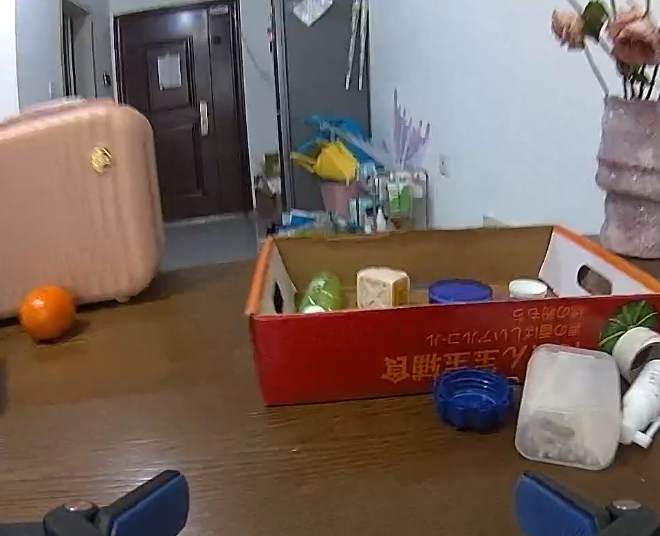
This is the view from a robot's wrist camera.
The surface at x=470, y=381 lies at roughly 332 millimetres from the camera.
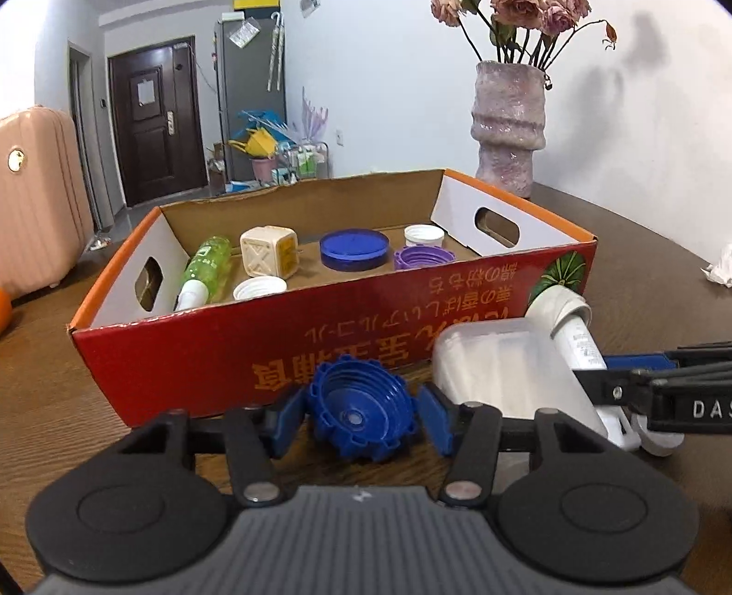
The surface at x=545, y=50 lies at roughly 396 millimetres from the camera.
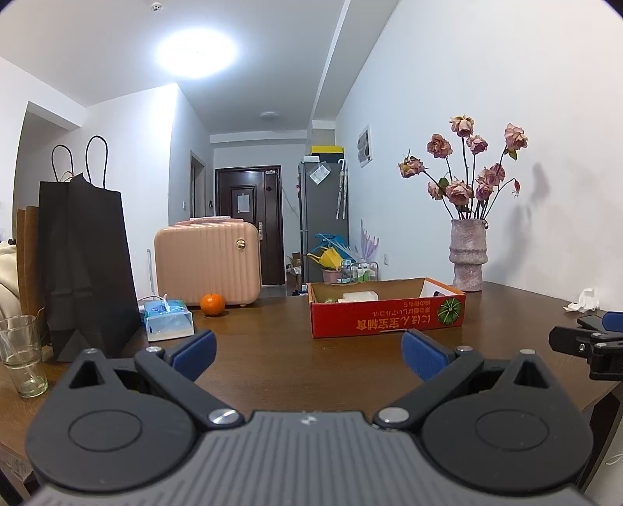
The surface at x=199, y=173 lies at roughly 4113 millimetres from the camera.
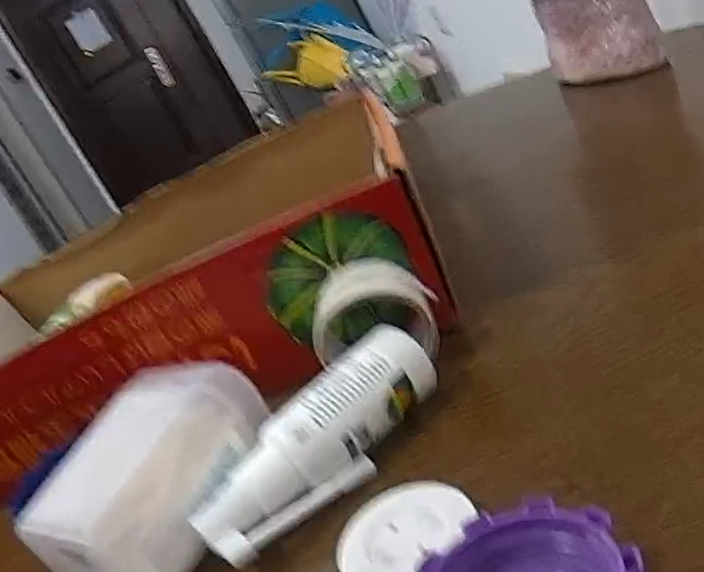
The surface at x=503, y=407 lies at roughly 219 millimetres from the camera.
